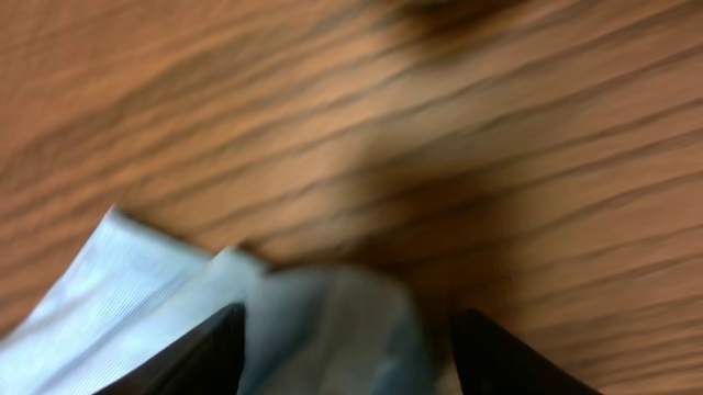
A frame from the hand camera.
(1) Does the camera see the point at [148, 249] at a greater distance than the point at [677, 88]? (yes/no)
Solution: Yes.
(2) how far away is the point at [305, 71] from the camera in this shot
[mm] Just the number.
Solution: 102
(3) How far away does the point at [263, 261] sit from the point where this was shot? [mm] Just the number.
Solution: 107
(4) how about the point at [272, 171], is it farther than 50 mm from the camera
(yes/no)
Solution: Yes.
(5) What depth would a depth sensor at the camera report for the point at [221, 226]? [mm] Just the number.
Solution: 108
